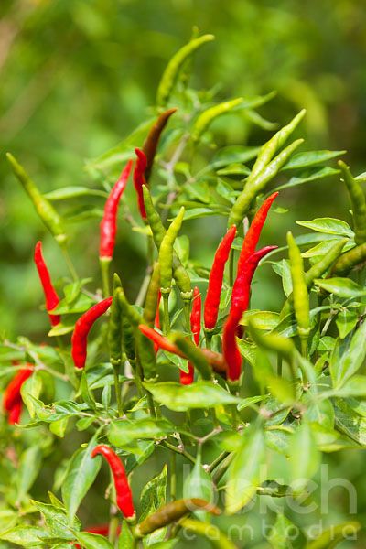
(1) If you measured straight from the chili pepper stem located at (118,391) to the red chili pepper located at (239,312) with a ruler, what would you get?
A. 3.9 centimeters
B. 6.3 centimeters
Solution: B
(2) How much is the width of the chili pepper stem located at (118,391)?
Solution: 0.2 centimeters.
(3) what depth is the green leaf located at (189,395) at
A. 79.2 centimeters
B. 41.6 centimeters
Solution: B
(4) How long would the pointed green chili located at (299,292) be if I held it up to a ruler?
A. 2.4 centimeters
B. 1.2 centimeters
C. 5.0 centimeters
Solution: C
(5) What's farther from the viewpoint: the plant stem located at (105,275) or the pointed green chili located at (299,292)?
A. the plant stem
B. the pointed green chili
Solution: A
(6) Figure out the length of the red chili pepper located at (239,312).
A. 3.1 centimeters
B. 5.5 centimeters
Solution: B
